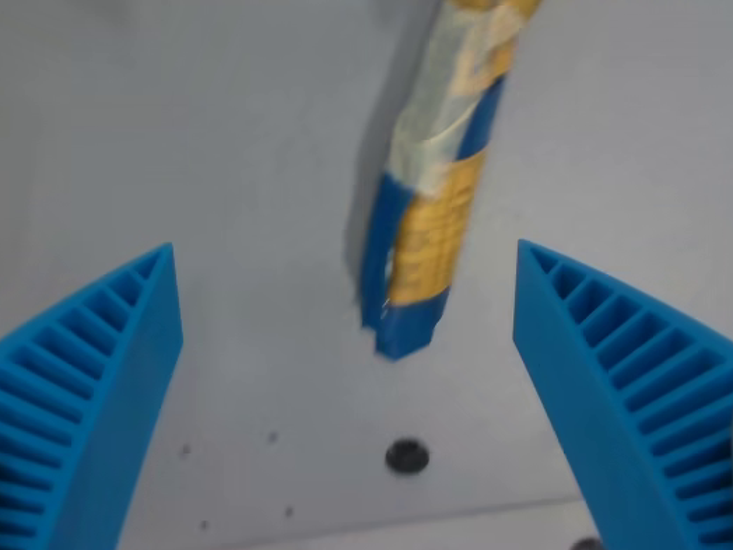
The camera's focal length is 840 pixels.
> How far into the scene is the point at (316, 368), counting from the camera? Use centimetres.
around 33 centimetres
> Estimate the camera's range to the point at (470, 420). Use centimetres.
around 34 centimetres
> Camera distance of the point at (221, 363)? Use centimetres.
around 33 centimetres
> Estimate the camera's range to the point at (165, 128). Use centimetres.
around 29 centimetres
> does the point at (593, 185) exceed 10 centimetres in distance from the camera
yes
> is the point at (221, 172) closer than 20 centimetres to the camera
no
